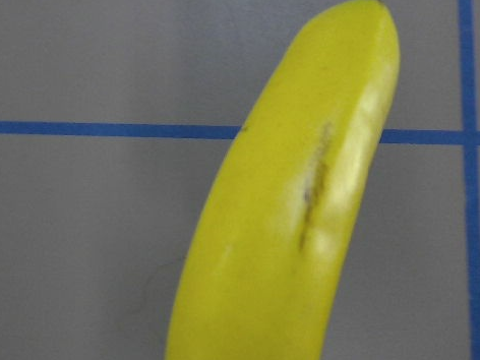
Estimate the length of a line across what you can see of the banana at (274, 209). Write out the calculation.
Real size ≈ 4.0 cm
Edge pixels: (209, 192), (352, 231)
Size in pixels = sqrt((352 - 209)^2 + (231 - 192)^2) = 148 px
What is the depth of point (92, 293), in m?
0.356
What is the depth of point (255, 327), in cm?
11.2
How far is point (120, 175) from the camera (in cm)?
36.1
